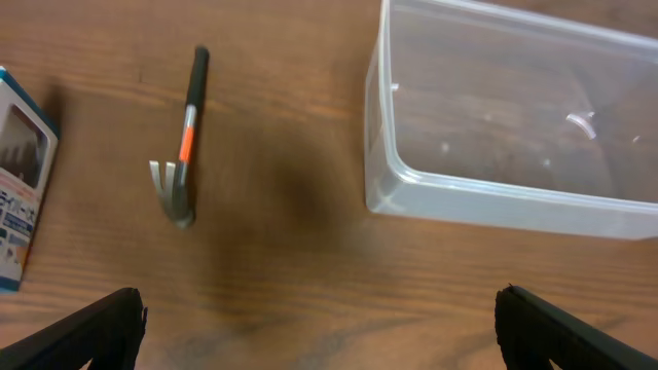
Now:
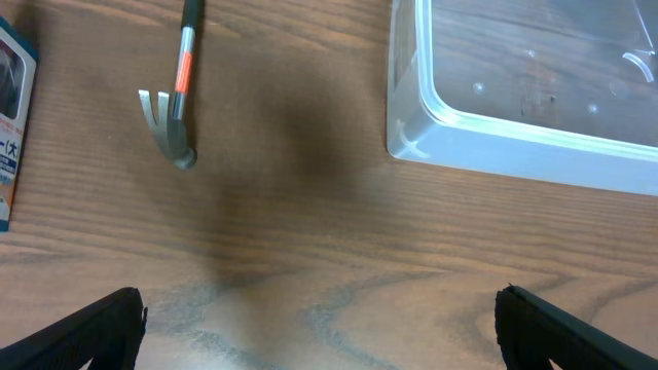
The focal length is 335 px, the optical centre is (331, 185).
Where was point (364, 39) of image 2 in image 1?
[343, 111]
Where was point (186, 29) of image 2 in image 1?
[189, 108]
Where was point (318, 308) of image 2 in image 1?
[307, 357]
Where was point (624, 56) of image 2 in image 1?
[568, 117]
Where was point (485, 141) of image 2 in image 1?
[445, 195]
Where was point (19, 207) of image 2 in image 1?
[30, 268]
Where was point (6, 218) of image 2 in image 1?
[18, 278]
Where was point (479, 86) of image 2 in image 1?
[445, 147]
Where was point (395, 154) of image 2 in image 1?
[373, 209]
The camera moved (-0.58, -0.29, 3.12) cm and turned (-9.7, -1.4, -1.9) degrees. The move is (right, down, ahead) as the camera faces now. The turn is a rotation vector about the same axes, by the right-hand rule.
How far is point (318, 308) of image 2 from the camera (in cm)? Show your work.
In image 1: (307, 357)
Lens distortion: small
With the camera's turn undone = (307, 357) rotated by (9.7, 1.4, 1.9) degrees = (312, 290)
Disparity in y = 290 - 308 = -18 px
Pixels from centre = 290 - 185 = 105 px
Depth = (focal length * move down - pixels from centre * move ahead) / disparity = (335 * (-0.29) - 105 * 3.12) / (-18) = (-97.15 - 327.6) / (-18) = -424.75 / (-18) = 23.6 cm
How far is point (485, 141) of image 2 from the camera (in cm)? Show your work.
In image 1: (445, 195)
Lens distortion: small
With the camera's turn undone = (445, 195) rotated by (9.7, 1.4, 1.9) degrees = (456, 142)
Disparity in x = 456 - 485 = -29 px
Pixels from centre = 456 - 331 = 125 px
Depth = (focal length * move right - pixels from centre * move ahead) / disparity = (335 * (-0.58) - 125 * 3.12) / (-29) = (-194.3 - 390) / (-29) = -584.3 / (-29) = 20.1 cm
